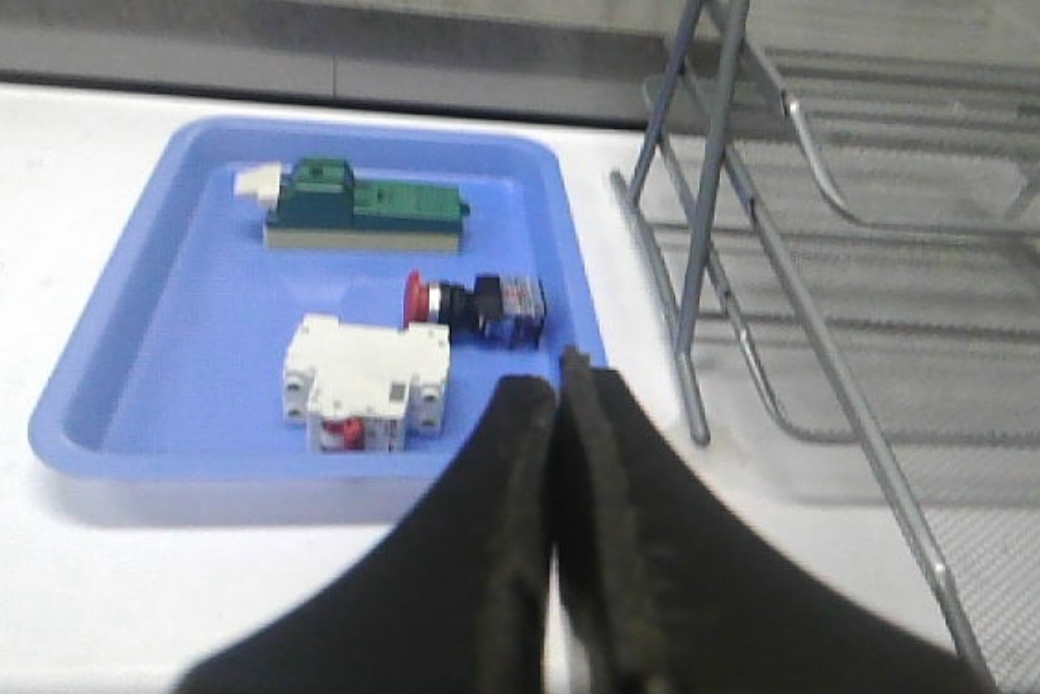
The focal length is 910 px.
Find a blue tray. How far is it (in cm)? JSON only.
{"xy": [161, 391], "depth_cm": 45.0}
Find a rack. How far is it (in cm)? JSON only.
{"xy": [1013, 419], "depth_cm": 50.1}
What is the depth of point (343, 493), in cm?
40.3
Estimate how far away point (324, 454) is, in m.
0.399
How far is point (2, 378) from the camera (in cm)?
44.9
